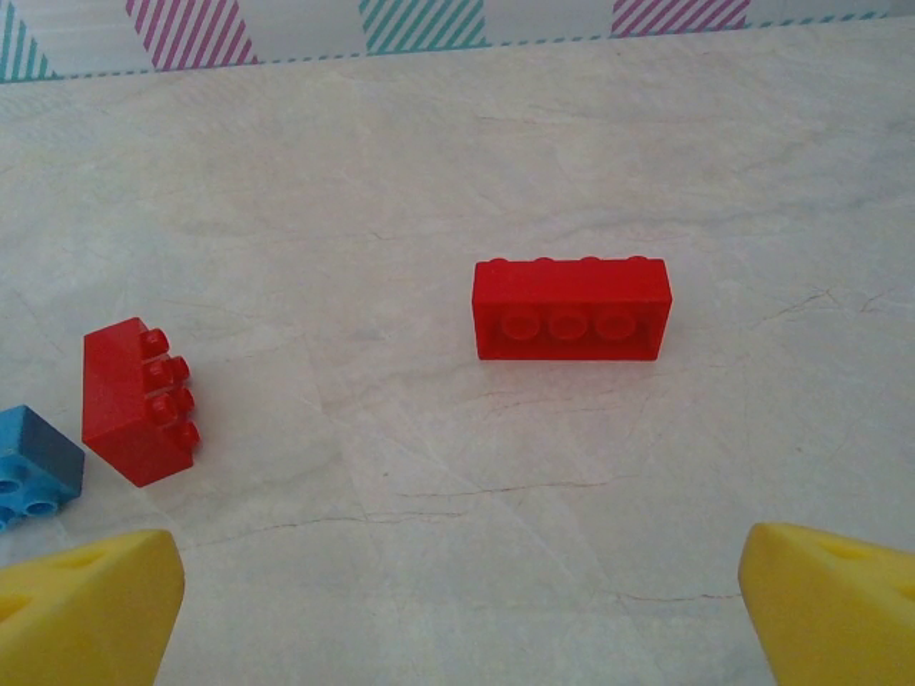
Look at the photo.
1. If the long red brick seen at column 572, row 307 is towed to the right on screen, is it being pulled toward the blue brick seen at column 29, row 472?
no
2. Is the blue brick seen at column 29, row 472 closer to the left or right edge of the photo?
left
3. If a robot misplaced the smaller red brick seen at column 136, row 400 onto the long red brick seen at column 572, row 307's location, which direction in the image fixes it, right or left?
left
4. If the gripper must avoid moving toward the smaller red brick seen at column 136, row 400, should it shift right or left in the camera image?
right
